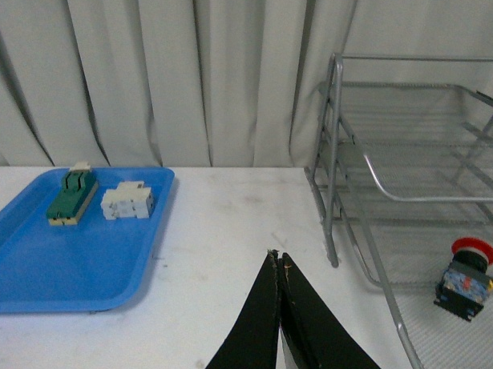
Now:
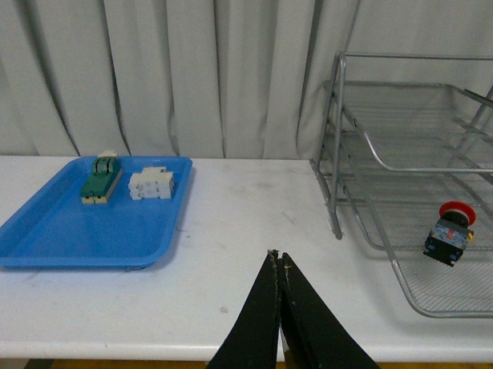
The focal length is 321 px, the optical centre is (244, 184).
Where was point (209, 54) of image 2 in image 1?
[189, 55]
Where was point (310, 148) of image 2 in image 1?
[305, 155]
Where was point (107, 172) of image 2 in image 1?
[78, 188]
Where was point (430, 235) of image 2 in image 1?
[443, 284]
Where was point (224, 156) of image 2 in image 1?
[211, 164]
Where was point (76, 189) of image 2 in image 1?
[44, 207]
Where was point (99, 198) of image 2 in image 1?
[68, 219]
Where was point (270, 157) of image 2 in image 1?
[261, 165]
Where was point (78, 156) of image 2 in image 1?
[51, 166]
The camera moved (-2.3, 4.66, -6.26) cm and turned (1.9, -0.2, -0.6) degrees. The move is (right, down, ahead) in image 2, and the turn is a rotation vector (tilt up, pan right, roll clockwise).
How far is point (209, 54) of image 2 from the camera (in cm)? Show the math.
Same point in image 1: (189, 55)
Lens distortion: small
Without the rotation = (189, 55) rotated by (-1.9, 0.2, 0.6) degrees = (192, 67)
Disparity in x = 192 − 209 = -17 px
Pixels from centre = 192 − 244 = -52 px
Depth = (focal length × move right − pixels from centre × move ahead) ÷ disparity = (321 × (-2.3) − (-52) × (-6.26)) ÷ (-17) = (-738.3 − 325.52) ÷ (-17) = -1063.82 ÷ (-17) = 62.6 cm
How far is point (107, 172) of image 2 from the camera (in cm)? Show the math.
Same point in image 1: (78, 188)
Lens distortion: small
Without the rotation = (78, 188) rotated by (-1.9, 0.2, 0.6) degrees = (79, 197)
Disparity in x = 79 − 107 = -28 px
Pixels from centre = 79 − 244 = -165 px
Depth = (focal length × move right − pixels from centre × move ahead) ÷ disparity = (321 × (-2.3) − (-165) × (-6.26)) ÷ (-28) = (-738.3 − 1032.9) ÷ (-28) = -1771.2 ÷ (-28) = 63.3 cm
